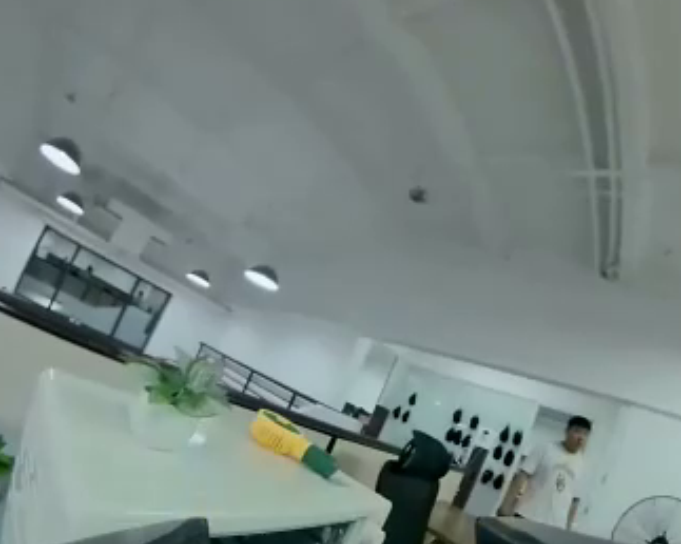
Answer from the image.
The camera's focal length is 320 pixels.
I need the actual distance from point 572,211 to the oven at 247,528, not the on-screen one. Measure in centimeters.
About 361.1cm.
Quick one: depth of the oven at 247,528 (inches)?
Close to 7.5in.
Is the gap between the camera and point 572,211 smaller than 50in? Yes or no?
No
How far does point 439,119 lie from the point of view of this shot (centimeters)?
275.8cm.
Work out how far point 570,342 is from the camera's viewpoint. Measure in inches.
The camera is 110.3in from point 570,342.
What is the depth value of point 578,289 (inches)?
I'd estimate 119.2in.
